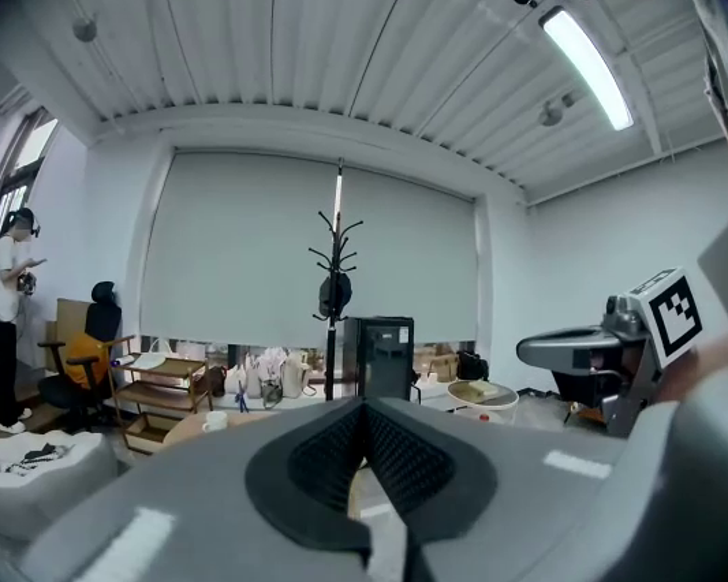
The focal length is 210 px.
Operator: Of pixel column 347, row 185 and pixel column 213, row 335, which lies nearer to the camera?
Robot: Pixel column 213, row 335, I think.
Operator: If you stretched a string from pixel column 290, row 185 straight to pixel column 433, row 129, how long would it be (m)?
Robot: 1.56 m
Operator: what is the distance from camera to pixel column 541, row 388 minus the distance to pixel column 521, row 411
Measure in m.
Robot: My estimate is 0.39 m.
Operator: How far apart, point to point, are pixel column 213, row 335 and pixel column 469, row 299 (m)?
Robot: About 2.66 m apart.
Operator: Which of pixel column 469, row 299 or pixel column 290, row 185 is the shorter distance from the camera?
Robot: Pixel column 290, row 185 is in front.
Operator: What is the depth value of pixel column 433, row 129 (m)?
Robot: 1.78 m or so.
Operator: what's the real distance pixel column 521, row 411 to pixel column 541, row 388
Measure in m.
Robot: Somewhere around 0.80 m.
